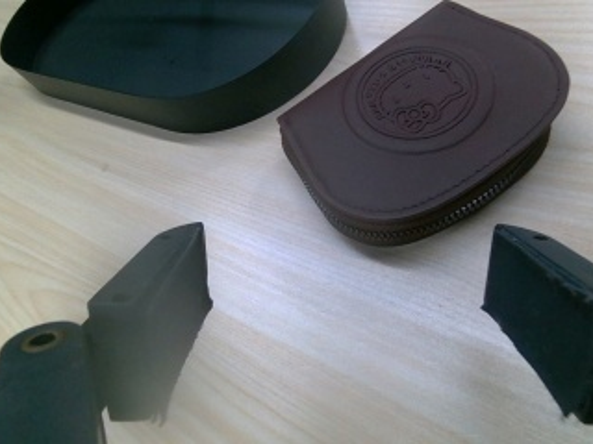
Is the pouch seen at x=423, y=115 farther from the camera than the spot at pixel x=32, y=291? No
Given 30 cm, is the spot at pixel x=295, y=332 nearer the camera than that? Yes
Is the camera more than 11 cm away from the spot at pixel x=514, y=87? Yes
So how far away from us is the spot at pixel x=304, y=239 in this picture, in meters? 0.180 m
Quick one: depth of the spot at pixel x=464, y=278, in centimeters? 14.9 cm
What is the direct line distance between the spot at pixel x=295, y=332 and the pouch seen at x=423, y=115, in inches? 3.9 in
